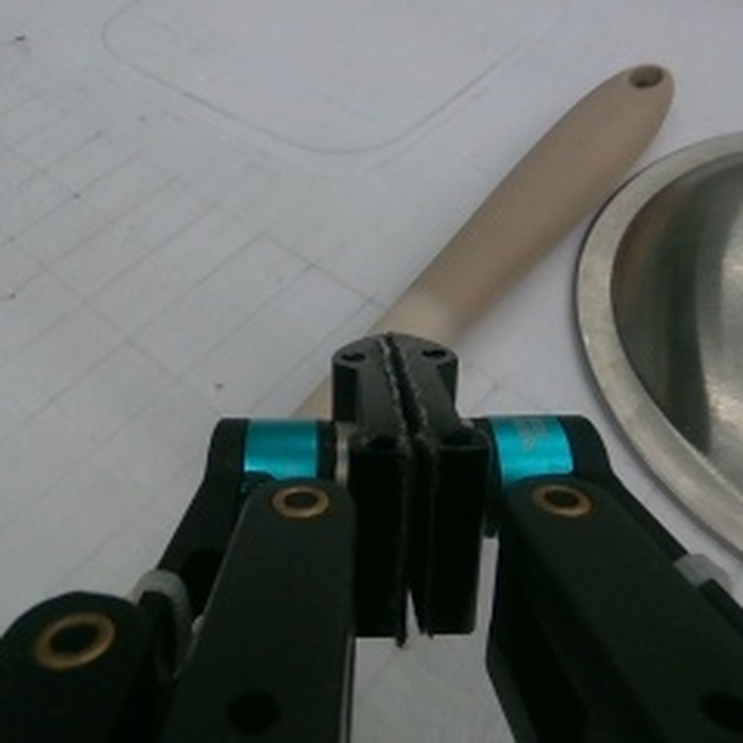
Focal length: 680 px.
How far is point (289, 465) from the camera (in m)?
0.081
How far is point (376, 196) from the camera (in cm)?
19.2
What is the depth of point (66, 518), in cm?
14.3
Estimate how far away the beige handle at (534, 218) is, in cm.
18.2
